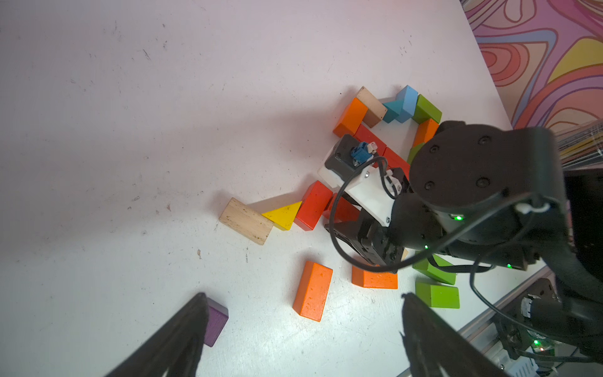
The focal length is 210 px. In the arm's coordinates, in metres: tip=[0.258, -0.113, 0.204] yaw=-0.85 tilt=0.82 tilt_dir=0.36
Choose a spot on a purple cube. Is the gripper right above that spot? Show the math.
Purple cube: pixel (218, 312)
Where the gripper would land: (249, 270)
Offset right in the image ~ -0.032 m
Offset up in the image ~ -0.037 m
Image right, in the arm's axes = (cos(yaw), sin(yaw)) = (cos(-0.85), sin(-0.85)) = (0.660, -0.751)
Image up, in the arm's axes = (-sin(yaw), cos(yaw)) = (0.751, 0.660)
Move = offset right * image right + offset up * image up = -0.032 * (0.660, -0.751) + (-0.037) * (0.751, 0.660) = (-0.049, 0.000) m
Goal = tip + move = (0.258, -0.113) + (-0.049, 0.000) = (0.209, -0.113) m
Distance to move = sqrt((-0.049)**2 + 0.000**2) = 0.049 m
Lined up (within 0.02 m)? 0.049 >= 0.02, so no
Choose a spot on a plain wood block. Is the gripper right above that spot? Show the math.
Plain wood block: pixel (239, 217)
Where the gripper would land: (249, 270)
Offset right in the image ~ -0.018 m
Offset up in the image ~ 0.057 m
Image right, in the arm's axes = (cos(yaw), sin(yaw)) = (cos(-0.85), sin(-0.85)) = (0.660, -0.751)
Image up, in the arm's axes = (-sin(yaw), cos(yaw)) = (0.751, 0.660)
Move = offset right * image right + offset up * image up = -0.018 * (0.660, -0.751) + 0.057 * (0.751, 0.660) = (0.031, 0.051) m
Goal = tip + move = (0.258, -0.113) + (0.031, 0.051) = (0.289, -0.062) m
Distance to move = sqrt(0.031**2 + 0.051**2) = 0.060 m
Lined up (within 0.02 m)? 0.060 >= 0.02, so no
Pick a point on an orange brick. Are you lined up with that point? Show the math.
Orange brick: pixel (426, 131)
Where the gripper would land: (249, 270)
Offset right in the image ~ 0.309 m
Offset up in the image ~ 0.225 m
Image right, in the arm's axes = (cos(yaw), sin(yaw)) = (cos(-0.85), sin(-0.85)) = (0.660, -0.751)
Image up, in the arm's axes = (-sin(yaw), cos(yaw)) = (0.751, 0.660)
Move = offset right * image right + offset up * image up = 0.309 * (0.660, -0.751) + 0.225 * (0.751, 0.660) = (0.373, -0.084) m
Goal = tip + move = (0.258, -0.113) + (0.373, -0.084) = (0.631, -0.197) m
Distance to move = sqrt(0.373**2 + (-0.084)**2) = 0.382 m
Lined up (within 0.02 m)? 0.382 >= 0.02, so no
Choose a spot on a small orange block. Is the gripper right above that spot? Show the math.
Small orange block: pixel (311, 297)
Where the gripper would land: (249, 270)
Offset right in the image ~ 0.074 m
Offset up in the image ~ -0.030 m
Image right, in the arm's axes = (cos(yaw), sin(yaw)) = (cos(-0.85), sin(-0.85)) = (0.660, -0.751)
Image up, in the arm's axes = (-sin(yaw), cos(yaw)) = (0.751, 0.660)
Move = offset right * image right + offset up * image up = 0.074 * (0.660, -0.751) + (-0.030) * (0.751, 0.660) = (0.026, -0.075) m
Goal = tip + move = (0.258, -0.113) + (0.026, -0.075) = (0.284, -0.188) m
Distance to move = sqrt(0.026**2 + (-0.075)**2) = 0.079 m
Lined up (within 0.02 m)? 0.079 >= 0.02, so no
